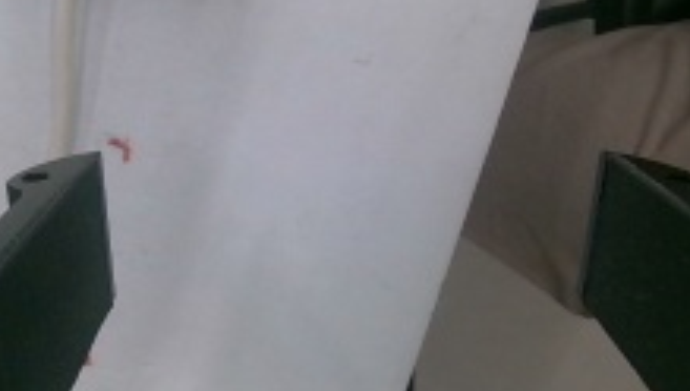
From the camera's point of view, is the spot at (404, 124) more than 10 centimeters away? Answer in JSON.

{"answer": true}

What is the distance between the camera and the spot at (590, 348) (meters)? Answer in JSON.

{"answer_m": 1.111}

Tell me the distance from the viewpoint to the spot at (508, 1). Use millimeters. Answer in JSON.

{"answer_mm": 276}

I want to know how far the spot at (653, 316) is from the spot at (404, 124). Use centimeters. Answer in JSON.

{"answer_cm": 19.1}

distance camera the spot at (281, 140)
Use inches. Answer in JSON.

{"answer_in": 10.9}

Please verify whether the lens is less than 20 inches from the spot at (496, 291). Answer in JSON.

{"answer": false}

